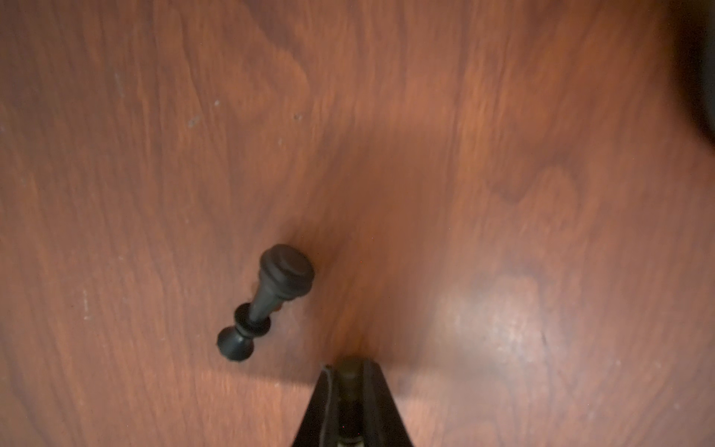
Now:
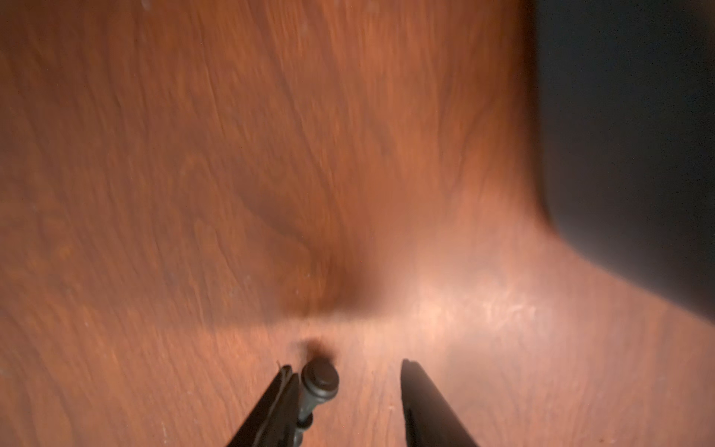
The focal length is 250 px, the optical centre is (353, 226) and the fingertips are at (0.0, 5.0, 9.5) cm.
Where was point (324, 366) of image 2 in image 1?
[296, 255]
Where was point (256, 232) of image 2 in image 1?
[238, 32]
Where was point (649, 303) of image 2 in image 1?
out of view
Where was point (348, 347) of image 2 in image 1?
[335, 242]
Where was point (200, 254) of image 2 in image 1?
[156, 53]
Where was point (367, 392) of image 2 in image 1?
[350, 315]
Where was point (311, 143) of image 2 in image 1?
out of view
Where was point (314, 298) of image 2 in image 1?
[301, 156]
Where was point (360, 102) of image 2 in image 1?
out of view
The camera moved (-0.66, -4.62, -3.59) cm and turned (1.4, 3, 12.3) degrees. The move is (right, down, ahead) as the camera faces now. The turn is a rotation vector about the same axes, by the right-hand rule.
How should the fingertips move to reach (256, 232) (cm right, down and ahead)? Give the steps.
Match in image 1: (238, 32)
Lens distortion: small
Corrected for the turn = (238, 32) rotated by (-1.4, -3, -12.3) degrees = (185, 66)
Shift in y = 66 - 232 = -166 px
Pixels from centre = 66 - 226 = -160 px
Depth = (focal length · move down - pixels from centre · move ahead) / shift = (250 · (-4.62) - (-160) · (-3.59)) / (-166) = (-1155 - 574.4) / (-166) = -1729.4 / (-166) = 10.4 cm
Right of the camera = (x - centre x) · depth / focal length = (256 - 353) · 10.4 / 250 = -4.0 cm
Down from the camera = (y - centre y) · depth / focal length = (232 - 226) · 10.4 / 250 = 0.2 cm
Offset = (right, down, depth) - fingertips = (-4.0, 0.2, 10.4) - (0.0, 5.0, 9.5) = (-4.0, -4.8, 0.9) cm
Between the fingers? no
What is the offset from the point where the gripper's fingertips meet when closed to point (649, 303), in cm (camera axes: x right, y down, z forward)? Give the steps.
Match in image 1: out of view, so can't triangulate
Depth ≈ 12.2 cm
Right of the camera ≈ 14.5 cm
Down from the camera ≈ 3.5 cm
Offset = (right, down, depth) - fingertips = (14.5, 3.5, 12.2) - (0.0, 5.0, 9.5) = (14.5, -1.5, 2.7) cm
Between the fingers? no
